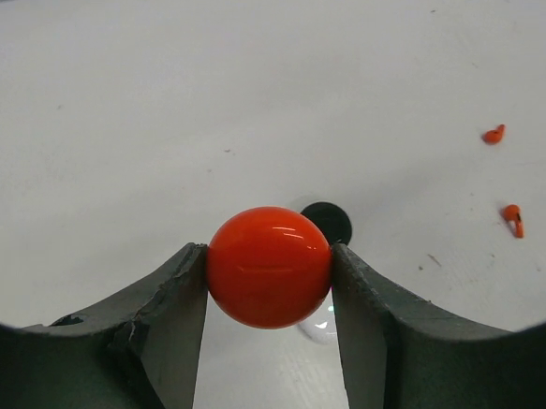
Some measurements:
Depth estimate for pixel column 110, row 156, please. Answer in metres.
It's roughly 0.345 metres from the lens.

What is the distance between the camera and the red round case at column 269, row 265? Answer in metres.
0.128 metres or so.

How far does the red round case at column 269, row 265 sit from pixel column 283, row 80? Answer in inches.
Close to 12.6 inches.

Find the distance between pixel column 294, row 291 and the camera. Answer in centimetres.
Close to 13.0 centimetres.

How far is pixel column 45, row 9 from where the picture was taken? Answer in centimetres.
42.3 centimetres, roughly.

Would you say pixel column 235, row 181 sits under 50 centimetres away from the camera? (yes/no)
yes

